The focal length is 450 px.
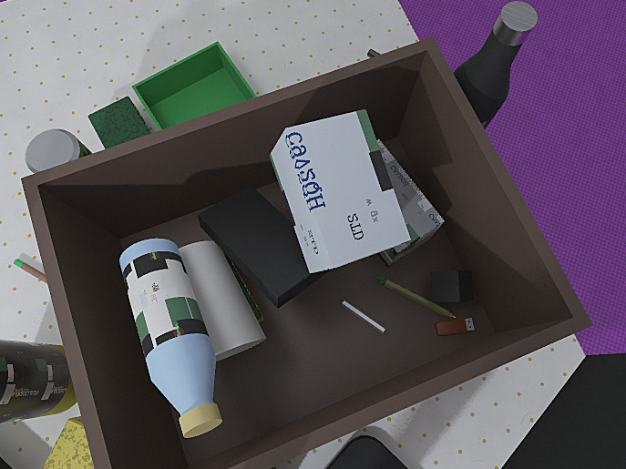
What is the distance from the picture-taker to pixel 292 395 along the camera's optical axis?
0.501 meters

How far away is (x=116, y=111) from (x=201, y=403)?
0.401 m

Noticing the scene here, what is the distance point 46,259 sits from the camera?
1.240 ft

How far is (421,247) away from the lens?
0.550 meters

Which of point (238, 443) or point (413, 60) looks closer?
point (413, 60)

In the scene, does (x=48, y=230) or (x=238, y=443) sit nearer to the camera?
(x=48, y=230)

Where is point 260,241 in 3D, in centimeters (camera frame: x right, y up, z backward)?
(-5.2, -0.7, -44.8)

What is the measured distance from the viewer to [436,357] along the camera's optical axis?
1.677ft

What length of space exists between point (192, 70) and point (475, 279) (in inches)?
17.54

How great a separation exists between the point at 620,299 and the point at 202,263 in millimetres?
1475

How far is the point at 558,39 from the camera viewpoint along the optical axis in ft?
5.578

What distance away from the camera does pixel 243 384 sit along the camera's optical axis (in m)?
0.505

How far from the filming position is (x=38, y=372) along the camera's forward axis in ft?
1.391

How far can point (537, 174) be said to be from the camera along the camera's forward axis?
154.0cm

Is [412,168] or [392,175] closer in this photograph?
[392,175]

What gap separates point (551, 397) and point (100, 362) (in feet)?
1.554

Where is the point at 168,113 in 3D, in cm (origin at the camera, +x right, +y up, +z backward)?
(-19.3, 16.1, -60.8)
